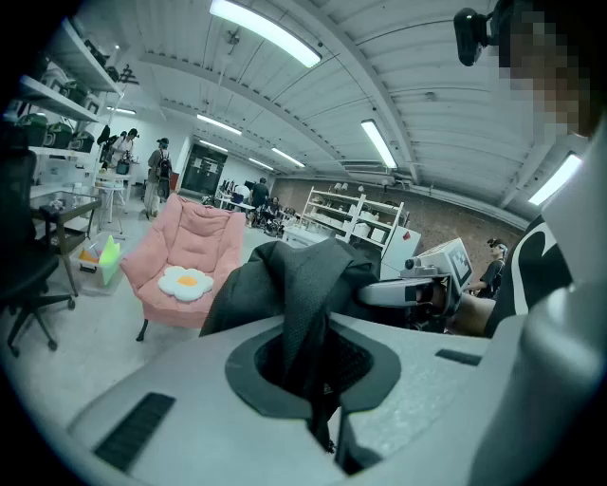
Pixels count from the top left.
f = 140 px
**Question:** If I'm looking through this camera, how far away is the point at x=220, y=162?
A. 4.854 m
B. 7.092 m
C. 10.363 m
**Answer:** A.

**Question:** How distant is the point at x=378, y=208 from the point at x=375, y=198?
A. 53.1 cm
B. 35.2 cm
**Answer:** A.

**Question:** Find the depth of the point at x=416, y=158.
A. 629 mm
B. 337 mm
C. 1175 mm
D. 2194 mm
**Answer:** D.

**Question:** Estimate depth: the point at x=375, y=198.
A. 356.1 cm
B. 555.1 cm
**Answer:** A.

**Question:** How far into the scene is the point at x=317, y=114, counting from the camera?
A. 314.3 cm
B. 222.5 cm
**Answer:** B.

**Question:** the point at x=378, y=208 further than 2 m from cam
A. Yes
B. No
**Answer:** A.

